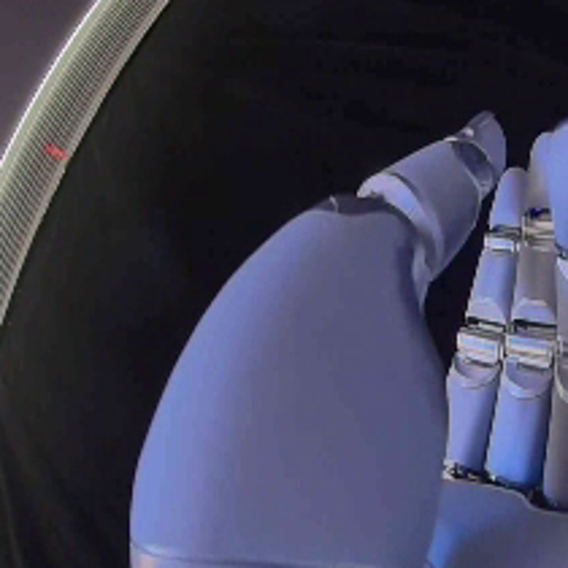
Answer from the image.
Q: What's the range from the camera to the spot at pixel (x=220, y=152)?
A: About 93.3 centimetres.
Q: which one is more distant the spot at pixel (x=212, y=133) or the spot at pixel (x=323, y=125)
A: The spot at pixel (x=212, y=133).
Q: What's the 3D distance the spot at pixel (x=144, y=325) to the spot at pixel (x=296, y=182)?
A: About 44.9 centimetres.
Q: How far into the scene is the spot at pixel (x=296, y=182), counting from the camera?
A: About 80.4 centimetres.
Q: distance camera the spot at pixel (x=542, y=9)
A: About 68.3 centimetres.
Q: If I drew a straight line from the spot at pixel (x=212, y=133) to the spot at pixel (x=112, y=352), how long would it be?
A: About 51.0 centimetres.
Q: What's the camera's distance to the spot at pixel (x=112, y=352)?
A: About 91.2 centimetres.
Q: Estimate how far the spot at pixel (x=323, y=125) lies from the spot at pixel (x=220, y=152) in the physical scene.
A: About 27.5 centimetres.
